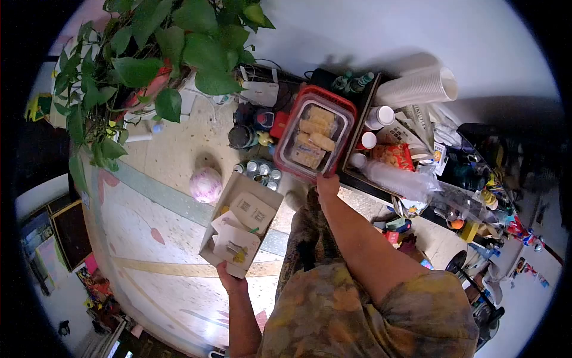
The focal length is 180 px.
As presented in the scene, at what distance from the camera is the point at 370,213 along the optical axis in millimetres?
1138

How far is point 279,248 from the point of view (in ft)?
4.116

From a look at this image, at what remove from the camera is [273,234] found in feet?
3.991

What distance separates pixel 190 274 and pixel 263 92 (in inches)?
65.88

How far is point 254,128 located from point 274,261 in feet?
3.136

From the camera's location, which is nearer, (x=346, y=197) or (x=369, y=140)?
(x=369, y=140)

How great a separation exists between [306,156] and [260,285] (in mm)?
1266

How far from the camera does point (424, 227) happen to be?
1.241 meters

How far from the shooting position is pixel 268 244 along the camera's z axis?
1.220 m

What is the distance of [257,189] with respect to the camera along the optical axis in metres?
0.438

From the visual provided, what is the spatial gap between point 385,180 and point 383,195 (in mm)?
261

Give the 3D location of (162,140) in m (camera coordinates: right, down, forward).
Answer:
(-0.964, -0.326, 1.037)

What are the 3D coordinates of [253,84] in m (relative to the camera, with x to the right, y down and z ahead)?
(-0.247, -0.596, 0.944)

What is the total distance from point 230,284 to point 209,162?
0.890 m

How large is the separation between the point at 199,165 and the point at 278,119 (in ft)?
2.042

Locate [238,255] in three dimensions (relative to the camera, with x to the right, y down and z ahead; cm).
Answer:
(-14.6, 17.7, 42.7)

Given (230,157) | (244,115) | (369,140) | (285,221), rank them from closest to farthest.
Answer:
(369,140)
(244,115)
(230,157)
(285,221)

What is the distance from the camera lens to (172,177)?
42.89 inches

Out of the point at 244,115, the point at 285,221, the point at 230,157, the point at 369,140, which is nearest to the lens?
the point at 369,140

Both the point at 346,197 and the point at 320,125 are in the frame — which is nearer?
the point at 320,125

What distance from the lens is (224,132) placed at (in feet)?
3.392

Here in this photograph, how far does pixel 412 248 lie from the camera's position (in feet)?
3.784
